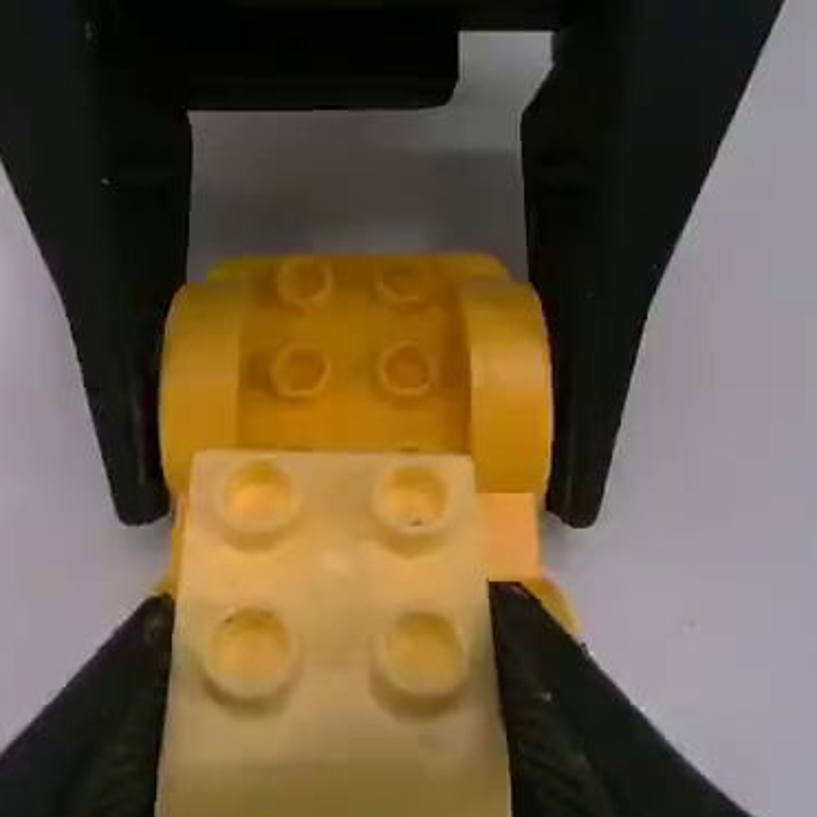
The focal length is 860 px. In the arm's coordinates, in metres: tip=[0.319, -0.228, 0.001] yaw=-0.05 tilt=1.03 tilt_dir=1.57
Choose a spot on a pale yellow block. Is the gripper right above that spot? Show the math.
Pale yellow block: pixel (333, 635)
Going straight down, the gripper lands at: (336, 637)
Error right in the image ≈ 0.000 m
Error up in the image ≈ -0.002 m
Image right, in the arm's axes = (cos(yaw), sin(yaw)) = (cos(-0.05), sin(-0.05)) = (0.999, -0.050)
Image up, in the arm's axes = (-sin(yaw), cos(yaw)) = (0.050, 0.999)
Move = error right × image right + error up × image up = 0.000 × (0.999, -0.050) + (-0.002) × (0.050, 0.999) = (0.000, -0.002) m
Target = tip + move = (0.319, -0.228) + (0.000, -0.002) = (0.319, -0.230) m
Distance to move = √(0.000² + (-0.002)²) = 0.002 m
Lined up (within 0.02 m)? 0.002 < 0.02, so yes
